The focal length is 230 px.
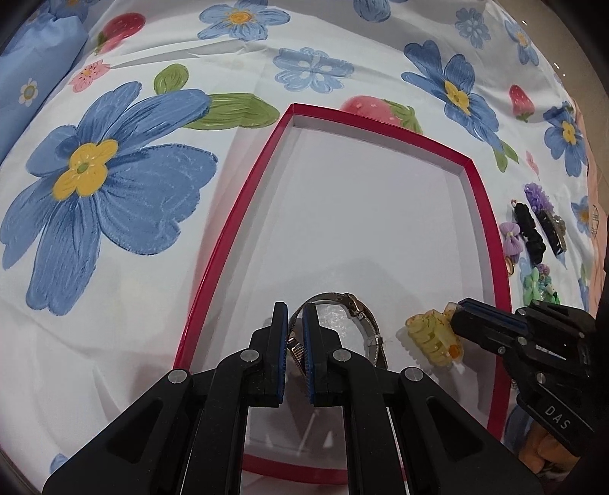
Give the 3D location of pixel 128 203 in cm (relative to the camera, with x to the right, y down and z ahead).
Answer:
(-12.9, -3.6, 14.8)

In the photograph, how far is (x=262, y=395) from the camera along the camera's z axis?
6.7 cm

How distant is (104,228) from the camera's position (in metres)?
0.136

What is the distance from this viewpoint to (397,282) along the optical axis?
156mm

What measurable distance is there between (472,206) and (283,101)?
24.3cm

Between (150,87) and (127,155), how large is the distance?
0.414 ft

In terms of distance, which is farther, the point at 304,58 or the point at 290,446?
the point at 304,58

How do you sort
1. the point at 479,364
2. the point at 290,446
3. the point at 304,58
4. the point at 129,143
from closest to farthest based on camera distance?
1. the point at 290,446
2. the point at 479,364
3. the point at 129,143
4. the point at 304,58

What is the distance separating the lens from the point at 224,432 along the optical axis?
0.150 ft

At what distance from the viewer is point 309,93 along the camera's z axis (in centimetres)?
25.0

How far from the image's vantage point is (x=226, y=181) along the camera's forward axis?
0.560ft

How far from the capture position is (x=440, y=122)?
0.836ft

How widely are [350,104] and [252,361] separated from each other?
0.955ft

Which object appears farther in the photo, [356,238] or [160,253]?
[356,238]

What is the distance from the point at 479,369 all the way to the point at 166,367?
223 mm

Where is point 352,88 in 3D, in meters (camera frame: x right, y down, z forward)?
(0.079, -0.217, 0.254)

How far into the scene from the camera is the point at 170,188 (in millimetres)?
159
